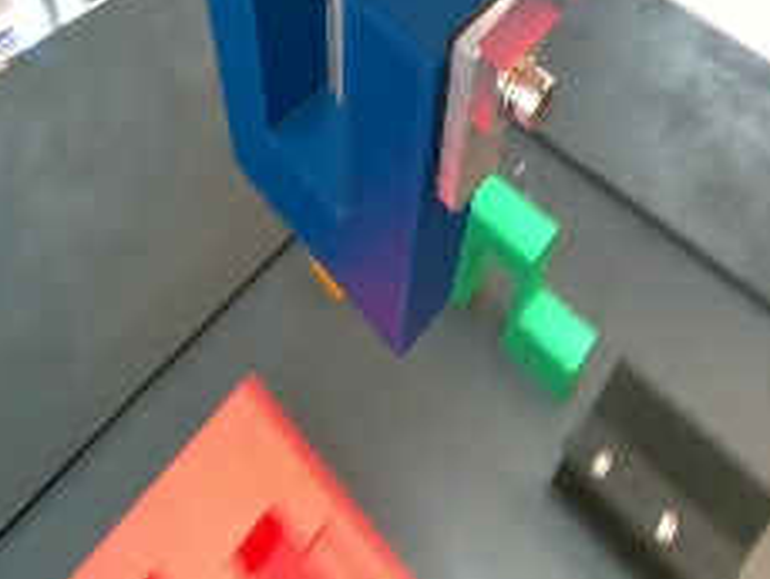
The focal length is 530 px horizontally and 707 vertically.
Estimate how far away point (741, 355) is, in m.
0.44
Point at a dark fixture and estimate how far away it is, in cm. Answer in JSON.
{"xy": [670, 499], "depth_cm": 37.8}
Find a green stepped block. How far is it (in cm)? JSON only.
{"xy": [529, 277], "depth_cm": 37.8}
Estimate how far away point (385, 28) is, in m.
0.13
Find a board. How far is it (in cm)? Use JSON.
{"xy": [250, 557], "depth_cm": 34.0}
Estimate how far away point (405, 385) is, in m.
0.43
